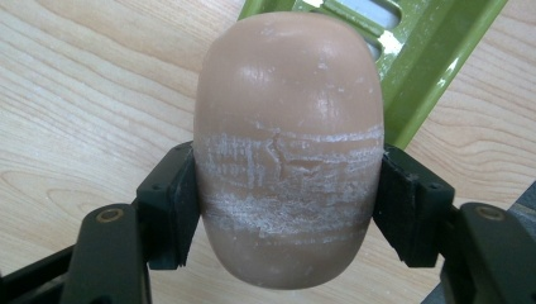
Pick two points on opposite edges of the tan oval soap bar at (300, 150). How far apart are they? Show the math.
Physical span ≈ 5.3 cm
Endpoints: (195, 150), (382, 150)
Span in the image = 382 − 195 = 187 px
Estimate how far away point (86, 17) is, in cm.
14.3
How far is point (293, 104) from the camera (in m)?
0.064
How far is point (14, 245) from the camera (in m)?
0.197
